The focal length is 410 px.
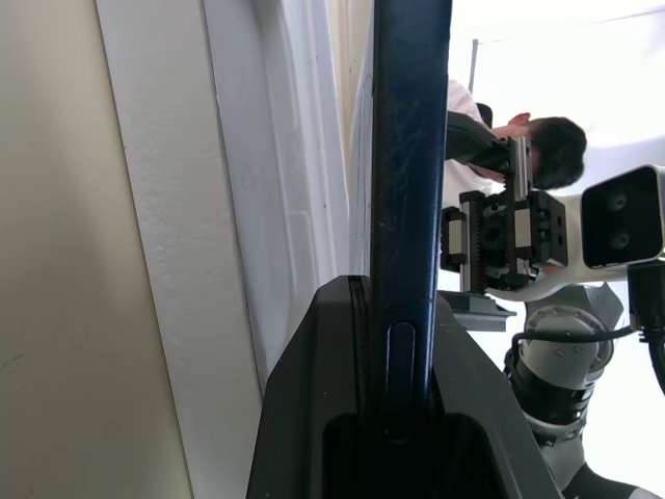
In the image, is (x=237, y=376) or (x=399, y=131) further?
(x=237, y=376)

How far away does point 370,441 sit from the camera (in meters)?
0.061

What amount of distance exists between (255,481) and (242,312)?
0.046m

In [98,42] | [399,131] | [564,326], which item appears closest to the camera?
[399,131]

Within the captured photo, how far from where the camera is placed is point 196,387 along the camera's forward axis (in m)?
0.100

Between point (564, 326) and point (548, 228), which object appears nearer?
point (548, 228)

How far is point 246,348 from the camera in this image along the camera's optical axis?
0.097 meters

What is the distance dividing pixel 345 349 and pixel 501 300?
172mm

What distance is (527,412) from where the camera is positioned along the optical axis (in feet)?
1.026

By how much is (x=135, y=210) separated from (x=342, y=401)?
0.065 m

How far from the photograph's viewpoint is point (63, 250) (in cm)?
7.8

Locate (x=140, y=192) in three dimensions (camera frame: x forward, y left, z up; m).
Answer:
(0.091, 0.043, 0.013)

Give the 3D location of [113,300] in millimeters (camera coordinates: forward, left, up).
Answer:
(87, 47, -11)

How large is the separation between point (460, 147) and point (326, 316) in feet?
0.522

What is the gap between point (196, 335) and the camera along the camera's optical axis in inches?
3.82

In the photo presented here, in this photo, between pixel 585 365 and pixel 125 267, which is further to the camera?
pixel 585 365

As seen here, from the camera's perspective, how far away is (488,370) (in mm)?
68

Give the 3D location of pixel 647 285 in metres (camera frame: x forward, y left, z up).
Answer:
(0.182, -0.142, -0.015)

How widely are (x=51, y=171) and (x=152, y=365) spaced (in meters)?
0.048

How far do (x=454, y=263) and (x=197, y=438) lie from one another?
6.31 inches

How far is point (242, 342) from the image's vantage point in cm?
9.7

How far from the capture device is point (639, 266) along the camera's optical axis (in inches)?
7.17

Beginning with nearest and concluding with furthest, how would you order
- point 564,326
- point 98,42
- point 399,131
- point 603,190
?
1. point 399,131
2. point 98,42
3. point 603,190
4. point 564,326
